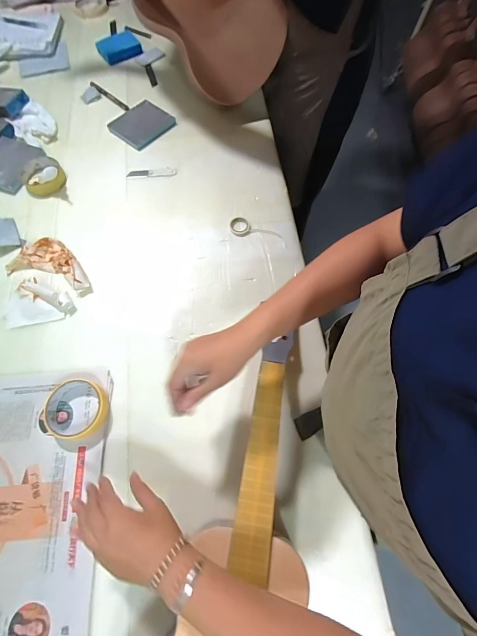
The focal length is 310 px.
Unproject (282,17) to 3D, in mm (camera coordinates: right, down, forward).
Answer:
(82, -564, 587)

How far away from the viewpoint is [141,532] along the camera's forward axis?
0.322 metres

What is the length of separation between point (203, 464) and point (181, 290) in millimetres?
291

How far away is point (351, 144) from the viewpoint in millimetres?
1734

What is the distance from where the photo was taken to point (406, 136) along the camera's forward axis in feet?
5.518

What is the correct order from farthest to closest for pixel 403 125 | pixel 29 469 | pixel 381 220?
pixel 403 125
pixel 29 469
pixel 381 220

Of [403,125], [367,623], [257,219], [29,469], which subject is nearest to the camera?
[367,623]

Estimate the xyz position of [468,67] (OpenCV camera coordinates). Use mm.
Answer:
(856, -936, 1168)

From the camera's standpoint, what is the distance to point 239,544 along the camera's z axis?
362 millimetres

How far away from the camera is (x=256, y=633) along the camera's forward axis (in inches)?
10.77

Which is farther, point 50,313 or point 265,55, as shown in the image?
point 265,55

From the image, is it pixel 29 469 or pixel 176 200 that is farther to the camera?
pixel 176 200

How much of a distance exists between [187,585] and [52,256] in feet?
1.804

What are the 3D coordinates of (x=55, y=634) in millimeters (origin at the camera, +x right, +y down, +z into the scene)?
(-221, 382, 378)

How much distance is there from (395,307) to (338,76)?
71.5 centimetres

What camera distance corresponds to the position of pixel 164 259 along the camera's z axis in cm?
58.7

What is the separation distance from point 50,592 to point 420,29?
2.096 meters

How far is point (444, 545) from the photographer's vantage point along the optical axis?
164 mm

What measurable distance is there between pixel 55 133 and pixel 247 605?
35.83 inches

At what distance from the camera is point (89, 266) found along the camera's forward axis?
0.568 metres

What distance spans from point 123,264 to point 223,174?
288 millimetres

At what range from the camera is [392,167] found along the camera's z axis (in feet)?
5.809

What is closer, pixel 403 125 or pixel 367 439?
pixel 367 439
